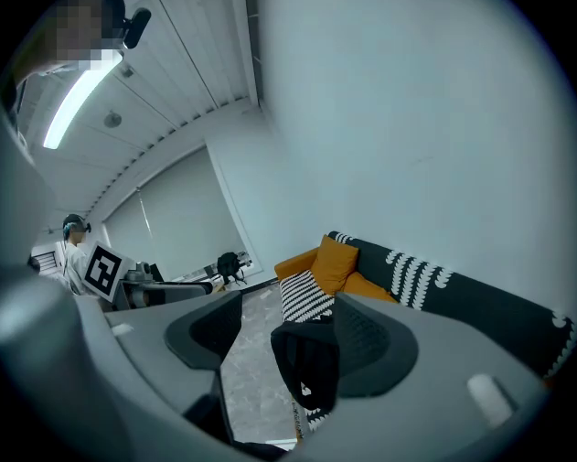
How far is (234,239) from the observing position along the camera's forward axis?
208.0 cm

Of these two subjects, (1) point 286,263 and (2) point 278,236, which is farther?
(2) point 278,236

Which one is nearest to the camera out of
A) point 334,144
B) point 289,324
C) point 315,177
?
point 289,324

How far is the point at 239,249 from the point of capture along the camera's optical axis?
2.119 metres

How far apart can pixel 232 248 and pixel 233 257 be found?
0.148 metres

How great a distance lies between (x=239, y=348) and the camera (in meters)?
1.032

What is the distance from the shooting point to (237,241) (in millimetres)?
2089

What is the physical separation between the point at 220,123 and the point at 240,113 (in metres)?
0.320

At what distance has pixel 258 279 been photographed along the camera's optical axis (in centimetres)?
203.5

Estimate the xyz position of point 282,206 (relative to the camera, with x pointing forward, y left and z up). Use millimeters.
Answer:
(1875, 88, 339)

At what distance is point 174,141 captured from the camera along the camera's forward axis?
1566 mm

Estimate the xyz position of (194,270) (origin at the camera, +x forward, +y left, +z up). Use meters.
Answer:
(2.118, 1.660, -0.699)

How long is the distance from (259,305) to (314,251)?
3.333ft

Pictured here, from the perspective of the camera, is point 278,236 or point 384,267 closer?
point 384,267

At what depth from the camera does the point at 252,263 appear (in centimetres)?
203.4

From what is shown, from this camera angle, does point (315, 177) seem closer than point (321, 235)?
Yes

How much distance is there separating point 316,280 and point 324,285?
13.1cm

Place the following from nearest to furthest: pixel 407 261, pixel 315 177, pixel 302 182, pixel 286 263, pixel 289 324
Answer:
pixel 289 324 < pixel 407 261 < pixel 315 177 < pixel 286 263 < pixel 302 182

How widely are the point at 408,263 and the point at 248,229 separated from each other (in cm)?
179.7

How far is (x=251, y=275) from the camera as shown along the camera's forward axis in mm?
2014

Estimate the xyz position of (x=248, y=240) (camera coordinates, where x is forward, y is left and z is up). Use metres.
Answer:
(1.925, 0.574, -0.131)

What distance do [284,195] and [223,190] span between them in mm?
868

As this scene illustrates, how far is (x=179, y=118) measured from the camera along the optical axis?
1.329 m
